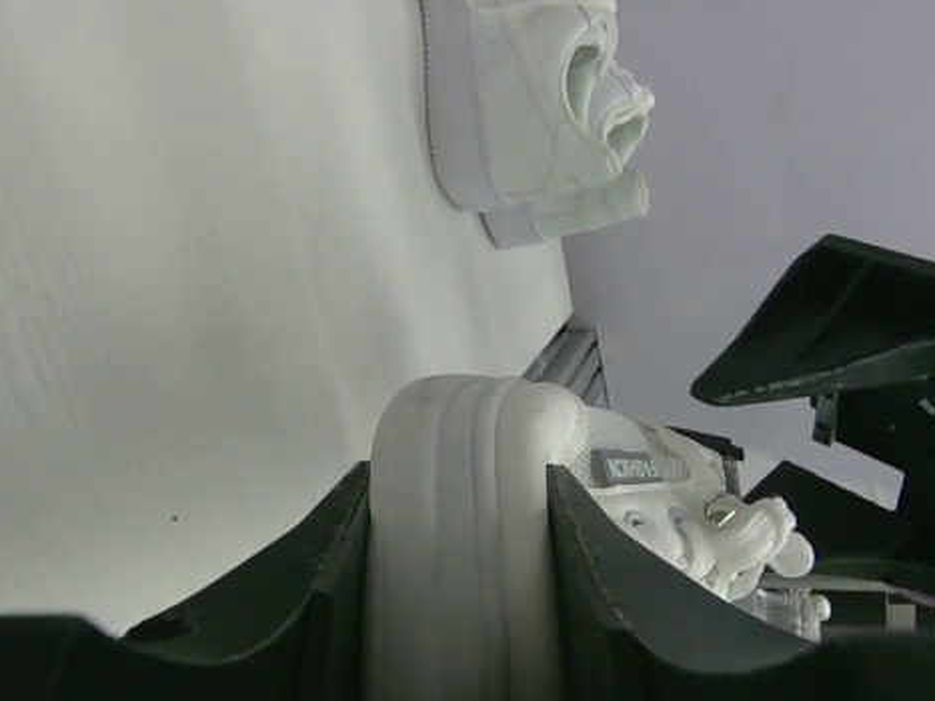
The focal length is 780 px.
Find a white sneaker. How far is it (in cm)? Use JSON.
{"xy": [519, 9], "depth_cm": 47.5}
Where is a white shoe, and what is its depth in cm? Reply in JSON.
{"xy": [461, 651], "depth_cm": 10.7}
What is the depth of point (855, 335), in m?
0.276
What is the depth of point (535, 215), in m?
0.558
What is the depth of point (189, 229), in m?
0.291
